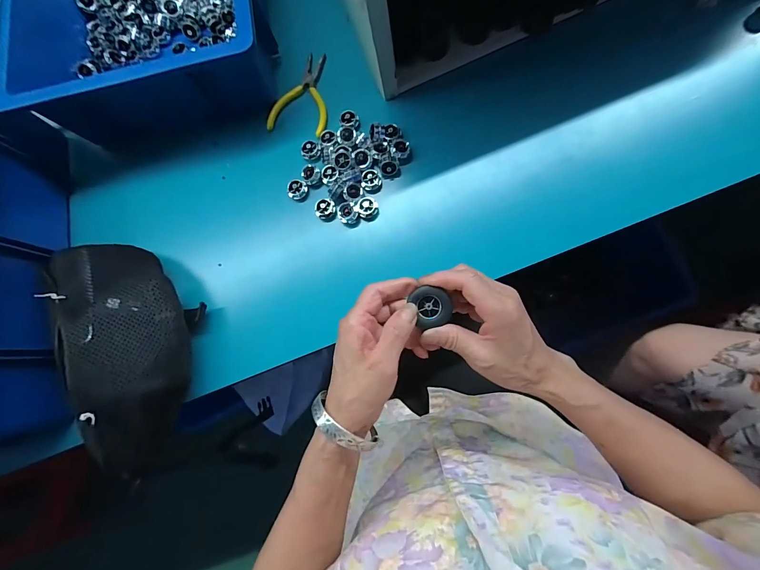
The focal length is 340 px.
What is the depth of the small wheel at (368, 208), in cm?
42.6
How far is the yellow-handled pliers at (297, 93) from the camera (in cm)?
46.3
